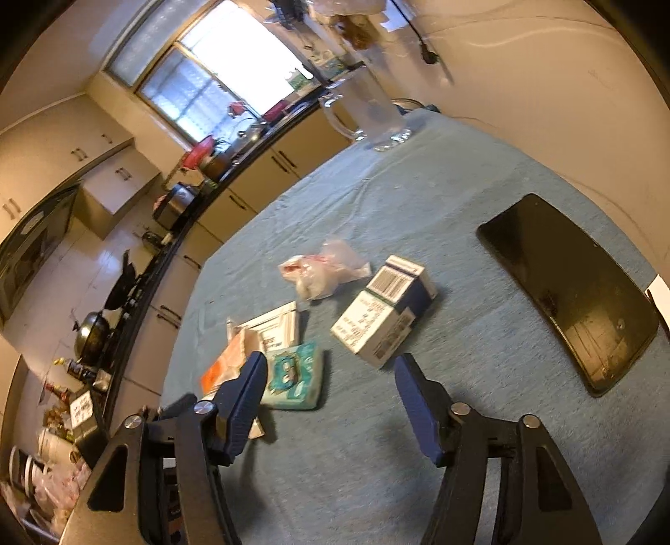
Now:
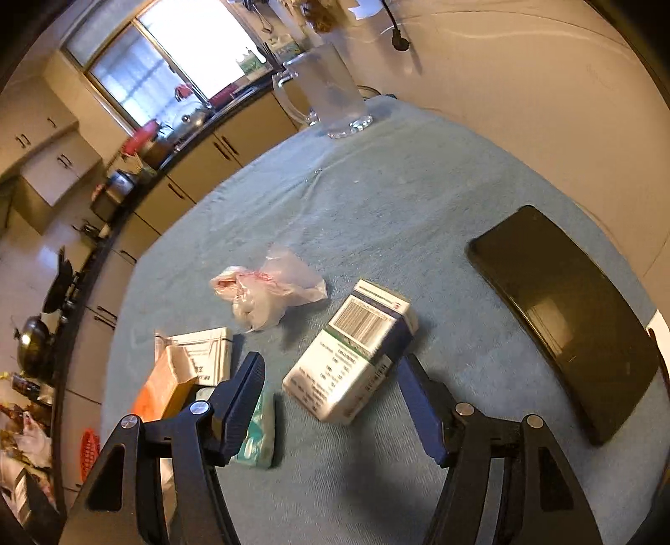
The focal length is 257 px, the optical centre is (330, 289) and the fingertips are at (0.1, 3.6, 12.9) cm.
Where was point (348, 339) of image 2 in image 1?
[380, 295]
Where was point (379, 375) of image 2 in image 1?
[405, 326]
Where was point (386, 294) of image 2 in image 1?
[408, 262]
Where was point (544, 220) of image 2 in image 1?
[544, 205]
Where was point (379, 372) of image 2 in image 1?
[404, 323]
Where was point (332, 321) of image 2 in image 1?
[369, 284]
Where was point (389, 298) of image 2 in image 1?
[410, 265]
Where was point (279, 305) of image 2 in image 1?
[333, 280]
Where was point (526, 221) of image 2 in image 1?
[529, 206]
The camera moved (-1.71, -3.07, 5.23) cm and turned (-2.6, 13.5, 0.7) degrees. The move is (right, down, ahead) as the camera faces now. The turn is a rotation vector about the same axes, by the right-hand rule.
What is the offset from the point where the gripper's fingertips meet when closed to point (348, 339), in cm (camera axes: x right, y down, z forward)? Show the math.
Same point in image 1: (380, 295)
Lens distortion: small
With the camera's turn undone = (380, 295) rotated by (2.6, -13.5, -0.7) degrees = (319, 283)
Shift in y = 283 - 339 = -56 px
Pixels from centre = 283 - 289 = -6 px
Depth = (focal length * move down - pixels from centre * move ahead) / shift = (257 * (-3.07) - (-6) * 5.23) / (-56) = (-788.99 - (-31.38)) / (-56) = -757.61 / (-56) = 13.5 cm
Right of the camera = (x - centre x) * depth / focal length = (348 - 330) * 13.5 / 257 = 0.9 cm
Down from the camera = (y - centre y) * depth / focal length = (339 - 289) * 13.5 / 257 = 2.6 cm
Offset = (right, down, depth) - fingertips = (0.9, 2.6, 13.5) - (0.1, 3.6, 12.9) = (0.8, -1.0, 0.6) cm
Would the fingertips close on that exact spot? maybe
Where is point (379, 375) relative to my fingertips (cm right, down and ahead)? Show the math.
Same point in image 1: (405, 326)
Lens distortion: small
With the camera's turn undone = (405, 326) rotated by (2.6, -13.5, -0.7) degrees = (343, 312)
Shift in y = 312 - 375 = -63 px
Pixels from centre = 312 - 289 = 23 px
Depth = (focal length * move down - pixels from centre * move ahead) / shift = (257 * (-3.07) - 23 * 5.23) / (-63) = (-788.99 - 120.29) / (-63) = -909.28 / (-63) = 14.4 cm
Right of the camera ≈ 2.9 cm
Down from the camera ≈ 5.1 cm
Offset = (right, down, depth) - fingertips = (2.9, 5.1, 14.4) - (0.1, 3.6, 12.9) = (2.8, 1.5, 1.5) cm
Would the fingertips close on that exact spot? maybe
